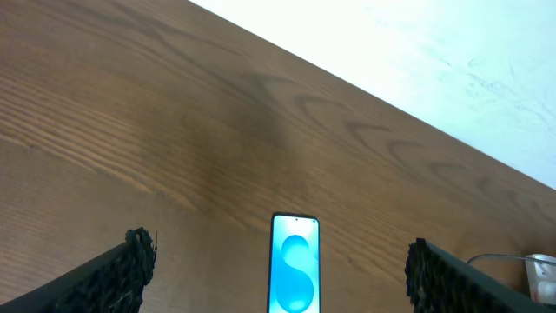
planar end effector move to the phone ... 0.8 inches right; 9.4 inches down
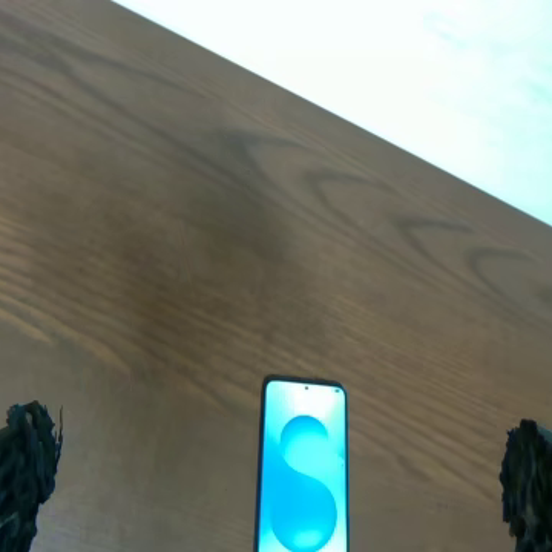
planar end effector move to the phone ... 0.7 inches right; 9.8 inches down
